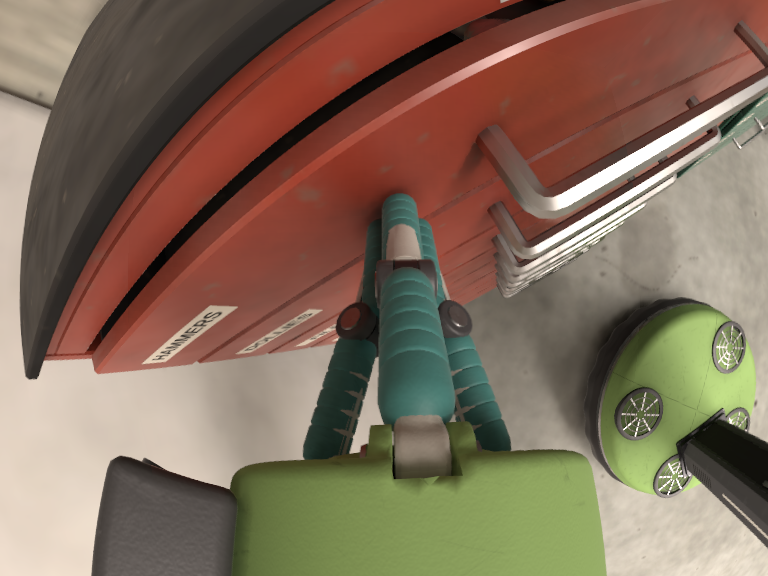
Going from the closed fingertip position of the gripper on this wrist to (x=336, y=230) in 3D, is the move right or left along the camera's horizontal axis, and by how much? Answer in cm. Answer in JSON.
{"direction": "left", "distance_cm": 2.7}

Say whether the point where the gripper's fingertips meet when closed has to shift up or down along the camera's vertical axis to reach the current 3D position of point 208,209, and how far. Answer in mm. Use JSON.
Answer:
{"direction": "up", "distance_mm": 39}

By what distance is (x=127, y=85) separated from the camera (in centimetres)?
6.2

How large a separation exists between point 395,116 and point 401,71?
12.2 centimetres

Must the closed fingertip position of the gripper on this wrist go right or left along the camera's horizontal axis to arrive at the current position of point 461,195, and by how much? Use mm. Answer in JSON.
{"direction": "right", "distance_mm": 33}

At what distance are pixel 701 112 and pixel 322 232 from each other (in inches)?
6.82

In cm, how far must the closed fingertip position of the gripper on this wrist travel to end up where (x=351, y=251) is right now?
4.2

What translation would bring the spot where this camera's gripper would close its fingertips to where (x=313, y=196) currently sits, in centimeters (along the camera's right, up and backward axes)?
(-3.0, 1.0, 2.5)

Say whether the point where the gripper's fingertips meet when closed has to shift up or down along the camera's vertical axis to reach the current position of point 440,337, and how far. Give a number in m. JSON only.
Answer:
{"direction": "down", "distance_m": 0.031}

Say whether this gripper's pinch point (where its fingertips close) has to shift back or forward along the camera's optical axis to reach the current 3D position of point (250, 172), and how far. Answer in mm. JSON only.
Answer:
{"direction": "forward", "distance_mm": 76}

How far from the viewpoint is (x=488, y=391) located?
0.298ft

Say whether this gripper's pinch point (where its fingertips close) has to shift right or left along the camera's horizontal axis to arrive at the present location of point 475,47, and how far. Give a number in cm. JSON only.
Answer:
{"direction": "right", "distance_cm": 2.0}

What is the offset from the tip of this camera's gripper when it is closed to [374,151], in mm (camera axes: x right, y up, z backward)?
(-9, 22, 34)

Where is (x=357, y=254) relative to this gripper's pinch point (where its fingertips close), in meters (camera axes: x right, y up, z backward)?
(-0.021, -0.003, -0.043)

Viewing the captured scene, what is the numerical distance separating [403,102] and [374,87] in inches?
4.73

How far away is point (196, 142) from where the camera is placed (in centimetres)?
7.5

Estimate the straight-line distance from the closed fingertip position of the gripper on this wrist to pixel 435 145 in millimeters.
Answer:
39

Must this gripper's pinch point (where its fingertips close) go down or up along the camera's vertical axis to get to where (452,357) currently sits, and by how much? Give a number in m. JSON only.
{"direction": "down", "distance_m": 0.042}

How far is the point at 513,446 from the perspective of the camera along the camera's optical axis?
35.27 inches

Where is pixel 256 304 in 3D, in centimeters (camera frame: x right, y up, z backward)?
(-7.0, -0.9, -17.1)
